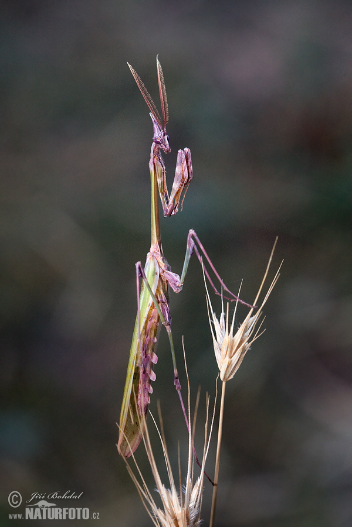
Prompt: Depth of the dry spikelet near 243,335 from the viewer (inches)? Return JSON.
Response: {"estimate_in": 3.7}

Prompt: Find the depth of the spot at pixel 226,356. In inches, please. Return JSON.
Response: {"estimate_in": 3.6}

Prompt: What is the distance between the camera and the spot at pixel 156,277 (inches)? Return JSON.
Response: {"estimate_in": 4.2}

